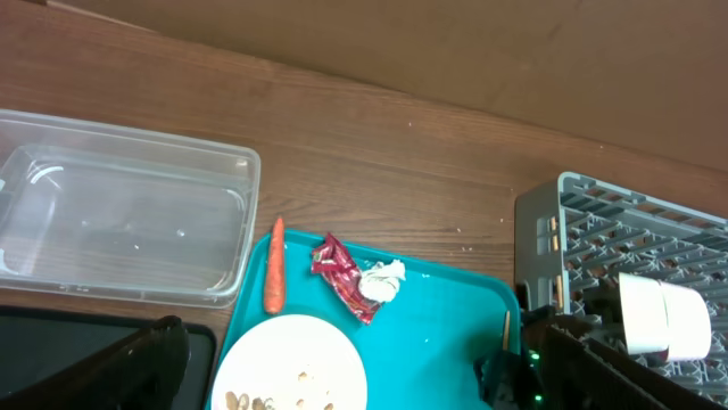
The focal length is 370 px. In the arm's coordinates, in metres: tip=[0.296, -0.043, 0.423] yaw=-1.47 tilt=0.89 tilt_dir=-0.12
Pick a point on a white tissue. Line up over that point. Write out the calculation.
White tissue: at (382, 277)
Going straight down, the gripper lands at: (276, 356)
Gap right in the picture ≈ 0.134 m
Gap up in the picture ≈ 0.106 m
Picture right, in the arm's axes = (cos(yaw), sin(yaw)) = (cos(-1.47), sin(-1.47)) = (0.101, -0.995)
Picture up, in the arm's axes = (-sin(yaw), cos(yaw)) = (0.995, 0.101)
Move = gap right × picture right + gap up × picture up = 0.134 × (0.101, -0.995) + 0.106 × (0.995, 0.101) = (0.119, -0.123) m
Goal = tip + move = (0.296, -0.043) + (0.119, -0.123) = (0.415, -0.166) m
Distance to move = √(0.119² + (-0.123)²) = 0.171 m
Lined up before the move (within 0.02 m)? 0.171 ≥ 0.02, so no
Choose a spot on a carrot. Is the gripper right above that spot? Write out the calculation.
Carrot: at (274, 292)
Going straight down, the gripper lands at: (276, 356)
Gap right in the picture ≈ -0.011 m
Gap up in the picture ≈ 0.078 m
Picture right, in the arm's axes = (cos(yaw), sin(yaw)) = (cos(-1.47), sin(-1.47)) = (0.101, -0.995)
Picture up, in the arm's axes = (-sin(yaw), cos(yaw)) = (0.995, 0.101)
Move = gap right × picture right + gap up × picture up = -0.011 × (0.101, -0.995) + 0.078 × (0.995, 0.101) = (0.076, 0.019) m
Goal = tip + move = (0.296, -0.043) + (0.076, 0.019) = (0.372, -0.024) m
Distance to move = √(0.076² + 0.019²) = 0.078 m
Lined up (within 0.02 m)? 0.078 ≥ 0.02, so no
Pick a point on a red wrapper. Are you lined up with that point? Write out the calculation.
Red wrapper: at (334, 263)
Going straight down, the gripper lands at: (276, 356)
Gap right in the picture ≈ 0.065 m
Gap up in the picture ≈ 0.120 m
Picture right, in the arm's axes = (cos(yaw), sin(yaw)) = (cos(-1.47), sin(-1.47)) = (0.101, -0.995)
Picture up, in the arm's axes = (-sin(yaw), cos(yaw)) = (0.995, 0.101)
Move = gap right × picture right + gap up × picture up = 0.065 × (0.101, -0.995) + 0.120 × (0.995, 0.101) = (0.126, -0.053) m
Goal = tip + move = (0.296, -0.043) + (0.126, -0.053) = (0.422, -0.096) m
Distance to move = √(0.126² + (-0.053)²) = 0.137 m
Lined up (within 0.02 m)? 0.137 ≥ 0.02, so no
